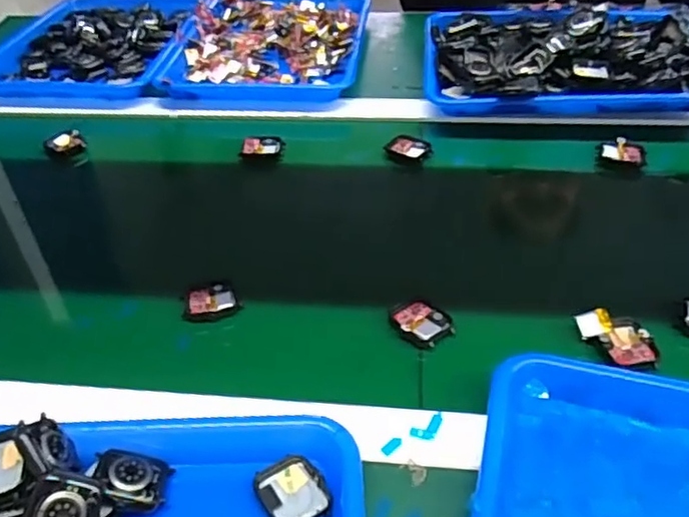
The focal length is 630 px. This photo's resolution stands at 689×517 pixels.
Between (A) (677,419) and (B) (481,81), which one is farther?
(B) (481,81)

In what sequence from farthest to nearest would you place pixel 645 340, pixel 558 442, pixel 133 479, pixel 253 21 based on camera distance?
pixel 253 21
pixel 645 340
pixel 558 442
pixel 133 479

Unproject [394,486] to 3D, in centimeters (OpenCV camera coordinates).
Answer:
(3.0, 14.0, 38.9)

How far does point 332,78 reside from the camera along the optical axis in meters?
0.776

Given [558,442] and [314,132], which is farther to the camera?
[314,132]

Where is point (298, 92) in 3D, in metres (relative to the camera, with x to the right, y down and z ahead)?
(-0.055, -0.200, 0.760)

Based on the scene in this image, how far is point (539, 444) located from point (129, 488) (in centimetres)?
25.5

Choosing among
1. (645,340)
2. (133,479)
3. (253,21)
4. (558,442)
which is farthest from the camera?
(253,21)

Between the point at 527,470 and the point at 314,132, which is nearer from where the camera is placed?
the point at 527,470

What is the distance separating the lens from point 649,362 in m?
0.451

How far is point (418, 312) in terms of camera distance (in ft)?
1.616

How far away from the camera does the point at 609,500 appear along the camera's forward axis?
1.250 ft

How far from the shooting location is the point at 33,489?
340mm

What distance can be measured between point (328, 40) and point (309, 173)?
0.260m

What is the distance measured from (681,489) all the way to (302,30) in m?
0.679

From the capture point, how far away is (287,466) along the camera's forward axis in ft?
1.282

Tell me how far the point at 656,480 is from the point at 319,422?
20.8 centimetres

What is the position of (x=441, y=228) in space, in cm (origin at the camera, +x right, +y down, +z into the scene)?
(10.6, -3.3, 70.1)

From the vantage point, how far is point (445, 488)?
0.387 metres

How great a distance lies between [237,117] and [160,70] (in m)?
0.127

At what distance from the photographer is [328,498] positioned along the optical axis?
0.373 meters

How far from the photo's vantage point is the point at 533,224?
108.0 centimetres

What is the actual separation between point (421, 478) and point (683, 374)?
23.6 centimetres
